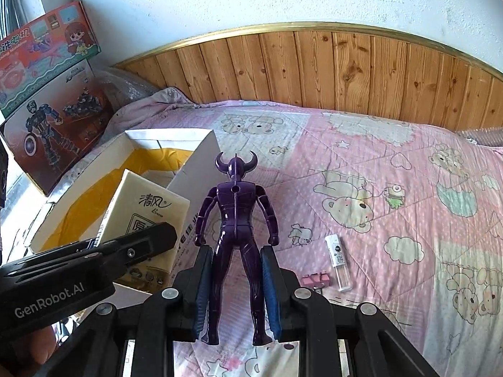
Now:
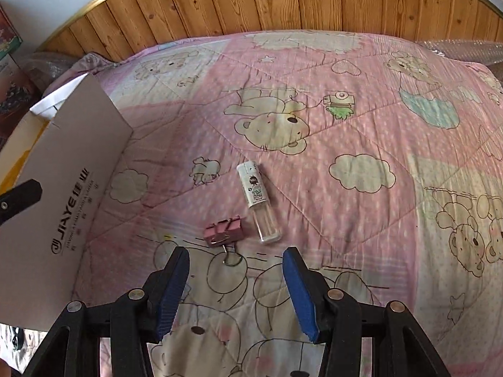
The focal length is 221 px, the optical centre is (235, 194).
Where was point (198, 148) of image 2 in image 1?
[294, 217]
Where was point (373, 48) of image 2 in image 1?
[422, 141]
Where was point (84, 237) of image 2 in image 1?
[182, 267]
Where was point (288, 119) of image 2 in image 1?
[360, 204]
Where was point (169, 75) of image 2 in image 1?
[259, 138]
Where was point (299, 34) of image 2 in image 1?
[366, 120]
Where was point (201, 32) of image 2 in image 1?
[283, 100]
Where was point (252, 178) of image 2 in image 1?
[337, 247]
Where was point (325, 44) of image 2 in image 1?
[386, 135]
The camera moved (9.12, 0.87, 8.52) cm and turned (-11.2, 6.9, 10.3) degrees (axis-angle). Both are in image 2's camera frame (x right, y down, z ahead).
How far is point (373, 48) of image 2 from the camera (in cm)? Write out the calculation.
In image 1: (422, 141)
Lens distortion: too large to triangulate
Depth ≈ 28.5 cm
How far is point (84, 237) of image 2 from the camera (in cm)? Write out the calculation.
In image 1: (182, 267)
Lens distortion: too large to triangulate
Depth ≈ 22.4 cm
